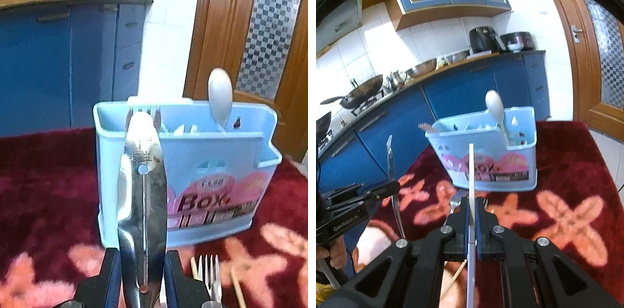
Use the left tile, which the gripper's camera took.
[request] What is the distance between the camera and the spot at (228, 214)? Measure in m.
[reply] approx. 0.29 m
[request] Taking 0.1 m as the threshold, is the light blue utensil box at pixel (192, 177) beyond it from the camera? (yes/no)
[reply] yes
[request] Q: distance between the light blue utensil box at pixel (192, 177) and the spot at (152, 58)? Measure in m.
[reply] approx. 1.51 m
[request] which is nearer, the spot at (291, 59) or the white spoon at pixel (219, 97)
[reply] the white spoon at pixel (219, 97)
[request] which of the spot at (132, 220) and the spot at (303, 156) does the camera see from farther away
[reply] the spot at (303, 156)
